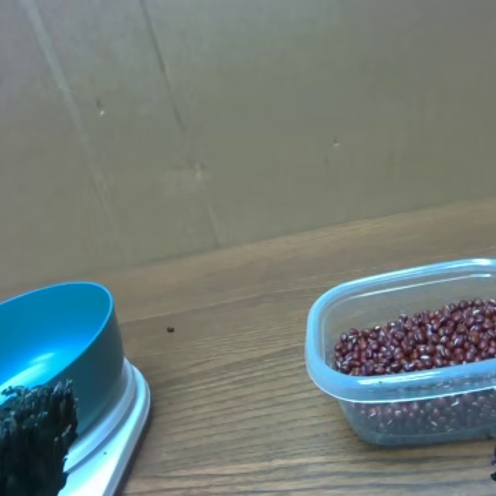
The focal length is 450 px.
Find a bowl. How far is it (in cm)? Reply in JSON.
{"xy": [433, 405], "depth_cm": 25.4}
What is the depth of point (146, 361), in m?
0.44
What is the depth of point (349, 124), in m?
0.57
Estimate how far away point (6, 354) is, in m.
0.38
